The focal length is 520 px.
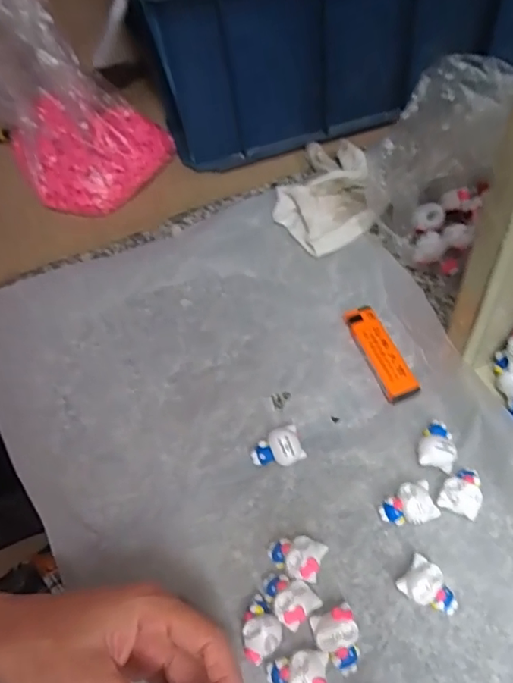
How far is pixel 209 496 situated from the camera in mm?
344

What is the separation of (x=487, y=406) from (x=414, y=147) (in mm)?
177

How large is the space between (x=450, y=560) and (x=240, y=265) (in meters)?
0.28

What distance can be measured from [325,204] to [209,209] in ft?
0.36

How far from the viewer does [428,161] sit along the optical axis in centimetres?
38.3

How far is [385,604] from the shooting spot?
0.29m

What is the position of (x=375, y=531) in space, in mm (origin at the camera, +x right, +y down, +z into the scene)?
(76, 122, 317)

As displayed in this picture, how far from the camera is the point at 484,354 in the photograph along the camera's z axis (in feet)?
1.16

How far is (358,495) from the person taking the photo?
334 mm

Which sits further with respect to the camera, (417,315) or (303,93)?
(303,93)

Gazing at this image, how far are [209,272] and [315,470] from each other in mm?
191

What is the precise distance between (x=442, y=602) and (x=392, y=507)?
2.50 inches

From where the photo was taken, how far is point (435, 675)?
0.27 meters

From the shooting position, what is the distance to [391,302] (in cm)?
40.7

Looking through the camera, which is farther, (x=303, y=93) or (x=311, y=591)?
(x=303, y=93)

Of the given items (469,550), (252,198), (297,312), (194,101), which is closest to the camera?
(469,550)

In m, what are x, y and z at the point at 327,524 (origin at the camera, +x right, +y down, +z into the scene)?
(0.046, 0.120, 0.325)

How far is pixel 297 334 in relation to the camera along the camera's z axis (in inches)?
16.00

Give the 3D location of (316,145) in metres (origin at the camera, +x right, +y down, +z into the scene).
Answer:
(0.057, -0.175, 0.509)

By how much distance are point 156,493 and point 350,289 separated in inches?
8.48

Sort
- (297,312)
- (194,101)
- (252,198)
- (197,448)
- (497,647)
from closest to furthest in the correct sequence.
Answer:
1. (497,647)
2. (197,448)
3. (297,312)
4. (252,198)
5. (194,101)

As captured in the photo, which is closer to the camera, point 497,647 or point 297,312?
point 497,647

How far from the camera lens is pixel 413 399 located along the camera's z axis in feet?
1.19
